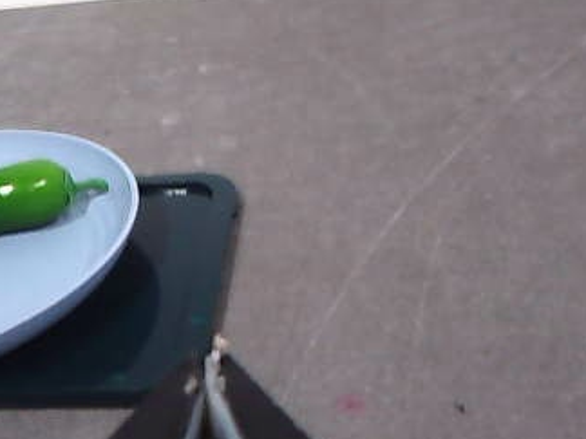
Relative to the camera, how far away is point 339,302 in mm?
343

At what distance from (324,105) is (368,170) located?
3.40 inches

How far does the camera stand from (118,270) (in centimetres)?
36.9

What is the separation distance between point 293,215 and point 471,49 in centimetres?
22.5

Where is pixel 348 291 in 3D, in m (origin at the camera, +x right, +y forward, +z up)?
(0.023, 0.348, -0.031)

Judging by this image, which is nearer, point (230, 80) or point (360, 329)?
point (360, 329)

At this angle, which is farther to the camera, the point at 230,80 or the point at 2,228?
the point at 230,80

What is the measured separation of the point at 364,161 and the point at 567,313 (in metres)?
0.147

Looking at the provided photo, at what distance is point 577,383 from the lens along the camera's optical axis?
297 millimetres

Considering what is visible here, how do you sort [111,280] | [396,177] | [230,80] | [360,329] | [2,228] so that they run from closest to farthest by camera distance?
[360,329] → [111,280] → [2,228] → [396,177] → [230,80]

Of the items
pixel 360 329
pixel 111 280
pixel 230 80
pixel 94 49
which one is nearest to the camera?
pixel 360 329

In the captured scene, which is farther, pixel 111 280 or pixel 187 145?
pixel 187 145

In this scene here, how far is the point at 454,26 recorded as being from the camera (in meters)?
0.598

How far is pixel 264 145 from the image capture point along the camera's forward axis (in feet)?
1.533

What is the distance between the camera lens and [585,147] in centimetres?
43.7

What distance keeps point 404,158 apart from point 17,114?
264 millimetres

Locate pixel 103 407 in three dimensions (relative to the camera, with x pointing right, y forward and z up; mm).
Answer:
(-70, 299, -70)

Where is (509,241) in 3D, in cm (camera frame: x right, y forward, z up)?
(9.4, 37.1, -1.0)

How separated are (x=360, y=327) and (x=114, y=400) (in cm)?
10.1

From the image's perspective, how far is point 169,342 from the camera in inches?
12.66

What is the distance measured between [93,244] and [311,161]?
0.133 meters

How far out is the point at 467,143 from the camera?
45.0 centimetres

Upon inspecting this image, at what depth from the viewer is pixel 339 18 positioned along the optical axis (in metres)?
0.635
